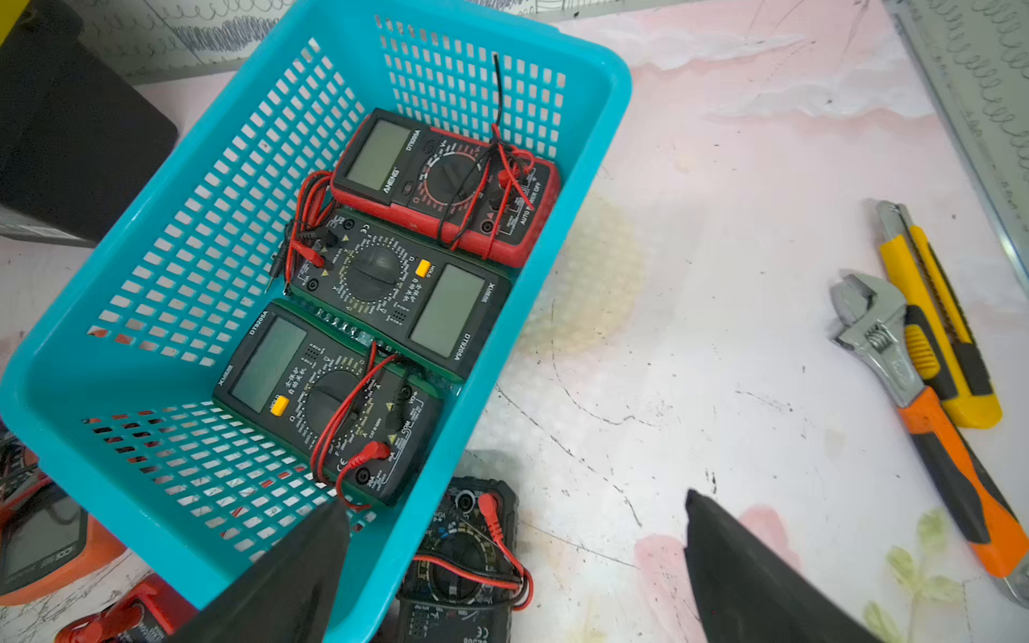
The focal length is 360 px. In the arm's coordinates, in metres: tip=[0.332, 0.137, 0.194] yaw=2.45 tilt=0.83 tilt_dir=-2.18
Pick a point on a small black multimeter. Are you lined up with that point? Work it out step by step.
Small black multimeter: pixel (462, 555)
Spot straight below the gripper: (534, 482)
Gap right in the picture ~ -0.044 m
Gap up in the picture ~ -0.038 m
Picture right, in the arm's axes = (cos(yaw), sin(yaw)) = (cos(2.45), sin(2.45)) = (-0.770, 0.638)
Picture up, in the arm's axes = (-sin(yaw), cos(yaw)) = (-0.638, -0.770)
Move = gap right * picture right + gap up * picture up = -0.044 * (-0.770, 0.638) + (-0.038) * (-0.638, -0.770) = (0.058, 0.001) m
New position = tip + move = (0.332, 0.137) + (0.058, 0.001) = (0.390, 0.138) m
Length of the move = sqrt(0.058**2 + 0.001**2) = 0.058 m
Lined up (within 0.02 m)? 0.058 >= 0.02, so no
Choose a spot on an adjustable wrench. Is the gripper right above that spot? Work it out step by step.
Adjustable wrench: pixel (890, 344)
Spot straight below the gripper: (534, 482)
Gap right in the picture ~ 0.255 m
Gap up in the picture ~ 0.088 m
Picture right, in the arm's axes = (cos(yaw), sin(yaw)) = (cos(2.45), sin(2.45)) = (-0.770, 0.638)
Picture up, in the arm's axes = (-sin(yaw), cos(yaw)) = (-0.638, -0.770)
Move = gap right * picture right + gap up * picture up = 0.255 * (-0.770, 0.638) + 0.088 * (-0.638, -0.770) = (-0.252, 0.095) m
New position = tip + move = (0.332, 0.137) + (-0.252, 0.095) = (0.080, 0.232) m
Length of the move = sqrt((-0.252)**2 + 0.095**2) = 0.269 m
Lined up (within 0.02 m)? 0.269 >= 0.02, so no
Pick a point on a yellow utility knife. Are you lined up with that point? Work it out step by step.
Yellow utility knife: pixel (936, 312)
Spot straight below the gripper: (534, 482)
Gap right in the picture ~ 0.283 m
Gap up in the picture ~ 0.106 m
Picture right, in the arm's axes = (cos(yaw), sin(yaw)) = (cos(2.45), sin(2.45)) = (-0.770, 0.638)
Picture up, in the arm's axes = (-sin(yaw), cos(yaw)) = (-0.638, -0.770)
Move = gap right * picture right + gap up * picture up = 0.283 * (-0.770, 0.638) + 0.106 * (-0.638, -0.770) = (-0.286, 0.099) m
New position = tip + move = (0.332, 0.137) + (-0.286, 0.099) = (0.046, 0.236) m
Length of the move = sqrt((-0.286)**2 + 0.099**2) = 0.303 m
Lined up (within 0.02 m)? 0.303 >= 0.02, so no
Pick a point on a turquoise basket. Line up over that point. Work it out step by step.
Turquoise basket: pixel (223, 223)
Spot straight below the gripper: (534, 482)
Gap right in the picture ~ -0.232 m
Gap up in the picture ~ 0.169 m
Picture right, in the arm's axes = (cos(yaw), sin(yaw)) = (cos(2.45), sin(2.45)) = (-0.770, 0.638)
Picture up, in the arm's axes = (-sin(yaw), cos(yaw)) = (-0.638, -0.770)
Move = gap right * picture right + gap up * picture up = -0.232 * (-0.770, 0.638) + 0.169 * (-0.638, -0.770) = (0.071, -0.278) m
New position = tip + move = (0.332, 0.137) + (0.071, -0.278) = (0.403, -0.141) m
Length of the move = sqrt(0.071**2 + (-0.278)**2) = 0.287 m
Already lined up (within 0.02 m)? 0.287 >= 0.02, so no
